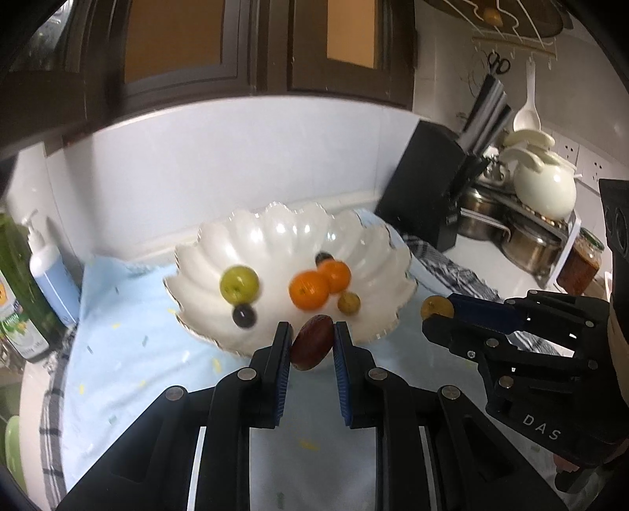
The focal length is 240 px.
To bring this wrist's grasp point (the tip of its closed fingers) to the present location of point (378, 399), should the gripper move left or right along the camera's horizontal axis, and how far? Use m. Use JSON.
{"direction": "right", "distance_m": 0.023}

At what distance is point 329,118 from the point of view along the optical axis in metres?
0.358

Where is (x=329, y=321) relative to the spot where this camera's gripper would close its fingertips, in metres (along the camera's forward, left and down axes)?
(-0.009, -0.009, -0.007)

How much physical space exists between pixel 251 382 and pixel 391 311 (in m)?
0.177

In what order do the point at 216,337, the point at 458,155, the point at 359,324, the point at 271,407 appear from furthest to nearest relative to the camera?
the point at 458,155
the point at 359,324
the point at 216,337
the point at 271,407

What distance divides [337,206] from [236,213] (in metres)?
0.197

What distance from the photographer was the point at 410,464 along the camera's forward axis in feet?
0.132

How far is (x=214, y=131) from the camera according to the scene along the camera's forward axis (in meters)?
0.281

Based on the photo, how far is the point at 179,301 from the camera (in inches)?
8.40

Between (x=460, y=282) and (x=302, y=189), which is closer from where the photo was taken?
(x=460, y=282)

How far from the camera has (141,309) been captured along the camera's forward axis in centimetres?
26.9

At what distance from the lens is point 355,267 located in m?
0.332

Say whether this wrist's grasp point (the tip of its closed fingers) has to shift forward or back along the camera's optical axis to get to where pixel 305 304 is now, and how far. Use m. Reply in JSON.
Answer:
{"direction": "forward", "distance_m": 0.134}

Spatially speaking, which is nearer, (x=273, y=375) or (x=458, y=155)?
(x=273, y=375)

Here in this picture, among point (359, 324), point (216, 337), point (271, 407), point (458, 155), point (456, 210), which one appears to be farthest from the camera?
point (456, 210)

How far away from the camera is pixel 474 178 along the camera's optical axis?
310mm

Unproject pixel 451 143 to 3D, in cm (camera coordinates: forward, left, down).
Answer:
(28.7, -21.2, -18.7)

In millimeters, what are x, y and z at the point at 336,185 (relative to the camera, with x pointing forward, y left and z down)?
(447, -48, -157)

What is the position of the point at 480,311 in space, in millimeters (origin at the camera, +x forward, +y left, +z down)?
(126, -108, 29)

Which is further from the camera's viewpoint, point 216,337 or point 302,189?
point 302,189

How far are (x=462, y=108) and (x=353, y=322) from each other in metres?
0.637

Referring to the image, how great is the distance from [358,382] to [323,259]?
261mm

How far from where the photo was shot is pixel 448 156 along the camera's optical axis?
0.300 metres

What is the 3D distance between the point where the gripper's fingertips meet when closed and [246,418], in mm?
70

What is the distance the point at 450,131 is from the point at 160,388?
0.547m

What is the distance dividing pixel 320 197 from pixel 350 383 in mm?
405

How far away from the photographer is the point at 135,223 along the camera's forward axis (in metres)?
0.286
